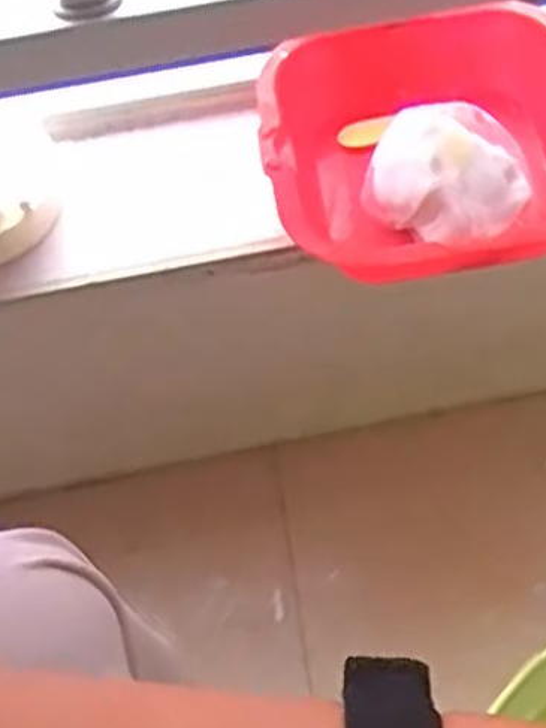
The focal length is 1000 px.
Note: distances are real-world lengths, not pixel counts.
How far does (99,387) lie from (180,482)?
98mm

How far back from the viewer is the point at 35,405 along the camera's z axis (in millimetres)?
698

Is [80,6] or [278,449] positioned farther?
[278,449]

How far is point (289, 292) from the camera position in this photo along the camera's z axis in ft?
1.96

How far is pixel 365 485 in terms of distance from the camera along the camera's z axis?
0.71m

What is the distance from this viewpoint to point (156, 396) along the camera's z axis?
692 millimetres

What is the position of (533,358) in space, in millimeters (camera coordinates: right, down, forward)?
(183, -4, 689)

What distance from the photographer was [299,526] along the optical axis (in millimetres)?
709

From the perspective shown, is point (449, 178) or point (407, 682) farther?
point (449, 178)

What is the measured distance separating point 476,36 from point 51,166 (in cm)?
27.9

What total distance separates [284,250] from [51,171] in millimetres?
177

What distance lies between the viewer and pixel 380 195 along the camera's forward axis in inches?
21.49

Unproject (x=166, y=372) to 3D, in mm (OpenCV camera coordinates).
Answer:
(-68, 5, 668)

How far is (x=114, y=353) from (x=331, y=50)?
23.1 centimetres

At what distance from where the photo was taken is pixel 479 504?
2.271 ft

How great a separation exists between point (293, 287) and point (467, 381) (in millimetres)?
175

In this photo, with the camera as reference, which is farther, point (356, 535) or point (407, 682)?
point (356, 535)

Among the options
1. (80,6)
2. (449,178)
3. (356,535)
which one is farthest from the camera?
(356,535)

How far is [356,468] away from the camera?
0.72m

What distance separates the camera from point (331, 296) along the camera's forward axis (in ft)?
1.98

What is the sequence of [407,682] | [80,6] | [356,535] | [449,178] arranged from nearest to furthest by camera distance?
1. [407,682]
2. [80,6]
3. [449,178]
4. [356,535]

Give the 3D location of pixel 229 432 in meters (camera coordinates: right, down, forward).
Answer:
(-0.030, 0.049, 0.726)

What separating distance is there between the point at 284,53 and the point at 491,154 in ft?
0.45
